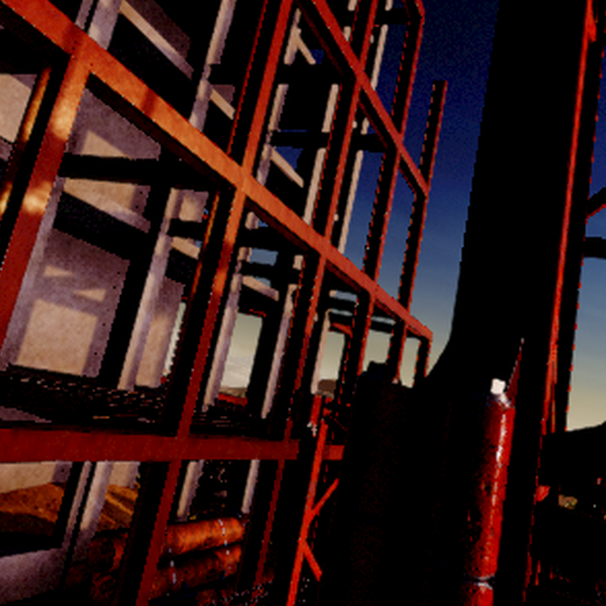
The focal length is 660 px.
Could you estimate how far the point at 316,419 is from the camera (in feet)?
21.9

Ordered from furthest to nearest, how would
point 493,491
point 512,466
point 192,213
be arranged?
point 192,213
point 512,466
point 493,491

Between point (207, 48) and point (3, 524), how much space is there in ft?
41.8

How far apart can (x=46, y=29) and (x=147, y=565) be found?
7.00 meters

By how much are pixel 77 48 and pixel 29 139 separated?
1060mm

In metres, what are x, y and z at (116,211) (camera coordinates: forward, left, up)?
(13.70, 4.05, 1.99)

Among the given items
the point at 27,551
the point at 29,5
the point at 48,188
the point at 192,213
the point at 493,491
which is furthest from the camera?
the point at 192,213

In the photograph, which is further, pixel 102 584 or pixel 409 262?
pixel 409 262

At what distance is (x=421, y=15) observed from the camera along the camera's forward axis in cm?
1812

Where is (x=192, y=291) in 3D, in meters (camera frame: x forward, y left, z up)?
(9.87, 1.69, 0.21)

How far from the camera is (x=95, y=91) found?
709 centimetres

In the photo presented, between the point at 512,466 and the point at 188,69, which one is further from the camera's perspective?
the point at 188,69

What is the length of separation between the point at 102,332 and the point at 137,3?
1022 centimetres

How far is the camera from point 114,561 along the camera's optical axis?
13.5m

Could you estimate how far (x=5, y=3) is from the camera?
5283mm

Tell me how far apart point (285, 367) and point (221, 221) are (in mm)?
4397

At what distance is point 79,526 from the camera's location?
556 inches

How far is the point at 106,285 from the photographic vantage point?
19794mm

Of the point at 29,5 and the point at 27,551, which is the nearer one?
the point at 29,5

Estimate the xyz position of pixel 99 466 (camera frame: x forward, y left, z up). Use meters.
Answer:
(14.35, 4.39, -3.38)

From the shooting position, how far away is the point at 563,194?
4.41 feet

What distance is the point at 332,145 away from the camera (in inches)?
554

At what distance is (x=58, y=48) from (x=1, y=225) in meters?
1.97
